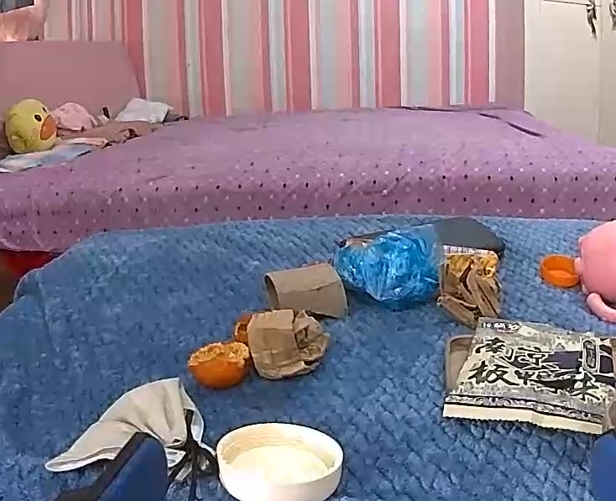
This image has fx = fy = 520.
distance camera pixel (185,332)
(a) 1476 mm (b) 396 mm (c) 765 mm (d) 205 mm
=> (b) 396 mm
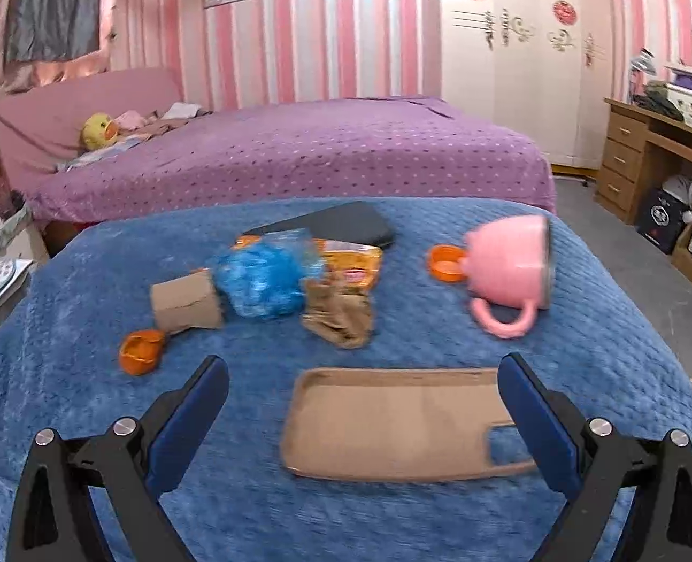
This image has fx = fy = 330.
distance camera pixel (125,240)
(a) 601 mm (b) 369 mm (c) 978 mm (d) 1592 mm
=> (b) 369 mm
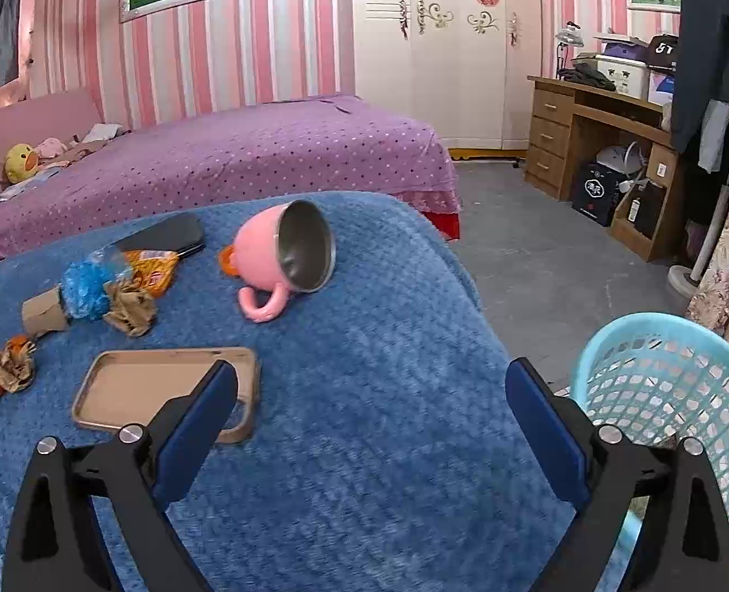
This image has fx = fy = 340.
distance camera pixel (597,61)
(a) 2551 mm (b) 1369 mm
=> (b) 1369 mm
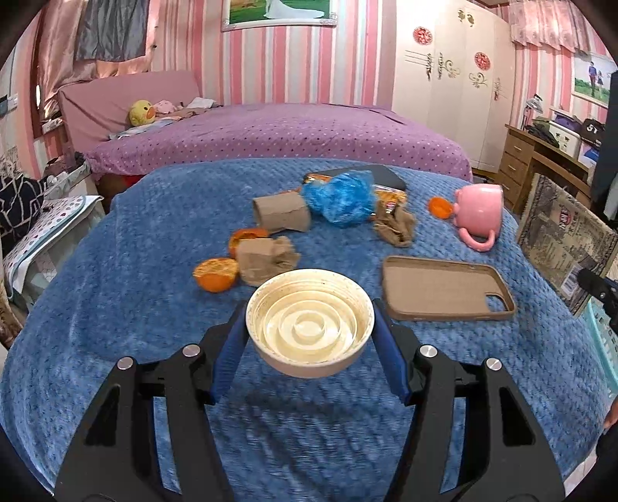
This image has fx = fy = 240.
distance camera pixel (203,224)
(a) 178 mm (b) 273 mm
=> (b) 273 mm
